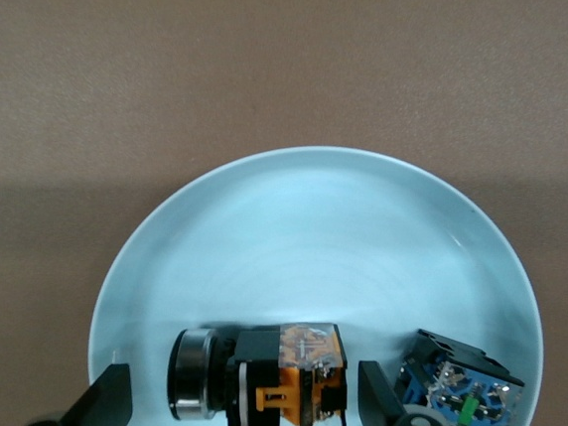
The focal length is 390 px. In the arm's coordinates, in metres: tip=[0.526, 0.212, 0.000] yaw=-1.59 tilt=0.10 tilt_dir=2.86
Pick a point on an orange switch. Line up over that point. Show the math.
Orange switch: at (268, 380)
Spot straight below the gripper: (247, 370)
Offset right in the picture ≈ 0.011 m
Offset up in the picture ≈ 0.010 m (measured in the arm's xy plane; from this camera angle, the point appears below the landing spot)
Picture right, in the arm's axes = (cos(yaw), sin(yaw)) = (cos(-1.59), sin(-1.59)) = (-0.019, -1.000)
Picture up, in the arm's axes = (-sin(yaw), cos(yaw)) = (1.000, -0.019)
Move = offset right × picture right + offset up × picture up = 0.011 × (-0.019, -1.000) + 0.010 × (1.000, -0.019) = (0.010, -0.011) m
New position = tip + move = (0.526, 0.212) + (0.010, -0.011) = (0.536, 0.201) m
Length of the move = √(0.010² + (-0.011)²) = 0.015 m
Lined up before moving (within 0.02 m)? 0.015 < 0.02, so yes
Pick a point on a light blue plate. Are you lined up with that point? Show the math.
Light blue plate: at (318, 231)
Spot straight below the gripper: (247, 370)
Offset right in the picture ≈ 0.032 m
Offset up in the picture ≈ 0.058 m
Picture right, in the arm's axes = (cos(yaw), sin(yaw)) = (cos(-1.59), sin(-1.59)) = (-0.019, -1.000)
Picture up, in the arm's axes = (-sin(yaw), cos(yaw)) = (1.000, -0.019)
Move = offset right × picture right + offset up × picture up = 0.032 × (-0.019, -1.000) + 0.058 × (1.000, -0.019) = (0.057, -0.033) m
New position = tip + move = (0.526, 0.212) + (0.057, -0.033) = (0.583, 0.179) m
Length of the move = √(0.057² + (-0.033)²) = 0.066 m
Lined up (within 0.02 m)? 0.066 ≥ 0.02, so no
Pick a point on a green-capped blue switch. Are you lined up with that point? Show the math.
Green-capped blue switch: at (458, 398)
Spot straight below the gripper: (247, 370)
Offset right in the picture ≈ 0.083 m
Offset up in the picture ≈ -0.002 m
Picture right, in the arm's axes = (cos(yaw), sin(yaw)) = (cos(-1.59), sin(-1.59)) = (-0.019, -1.000)
Picture up, in the arm's axes = (-sin(yaw), cos(yaw)) = (1.000, -0.019)
Move = offset right × picture right + offset up × picture up = 0.083 × (-0.019, -1.000) + (-0.002) × (1.000, -0.019) = (-0.004, -0.083) m
New position = tip + move = (0.526, 0.212) + (-0.004, -0.083) = (0.522, 0.129) m
Length of the move = √((-0.004)² + (-0.083)²) = 0.083 m
Lined up (within 0.02 m)? 0.083 ≥ 0.02, so no
